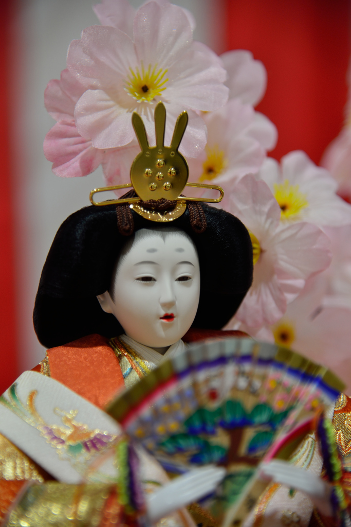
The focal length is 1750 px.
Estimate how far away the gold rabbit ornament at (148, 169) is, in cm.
65.5
